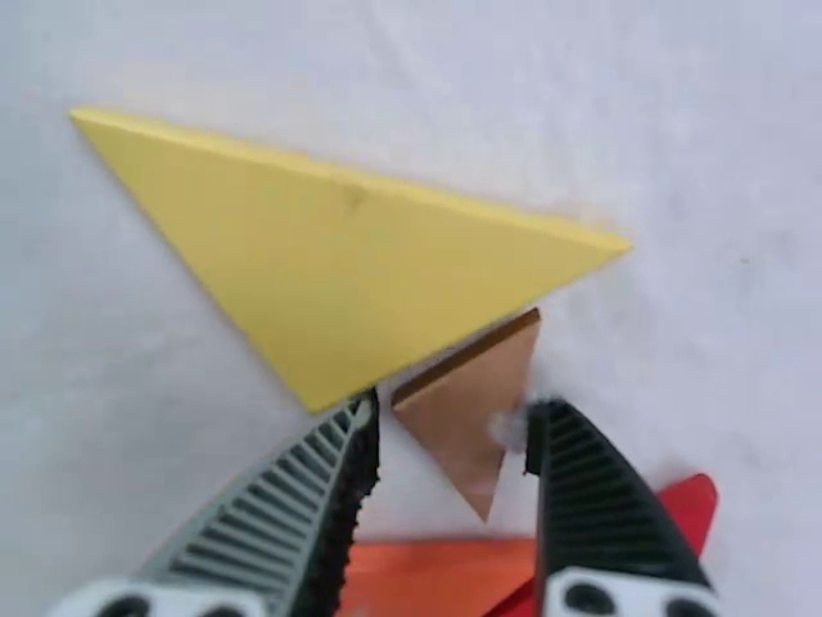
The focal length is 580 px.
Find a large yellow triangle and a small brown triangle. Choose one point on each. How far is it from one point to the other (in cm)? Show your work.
Large yellow triangle: pixel (334, 277), depth ≈ 11.0 cm
Small brown triangle: pixel (468, 406), depth ≈ 12.2 cm
Offset in the image plane ≈ 3.8 cm
Depth offset = 12.2 − 11.0 = 1.2 cm
Straight-line distance = √(offset in the image plane² + depth offset²) = √(3.8² + 1.2²) = 4.0 cm
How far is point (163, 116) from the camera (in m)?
0.104
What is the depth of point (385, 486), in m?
0.134
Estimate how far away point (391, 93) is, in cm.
10.0
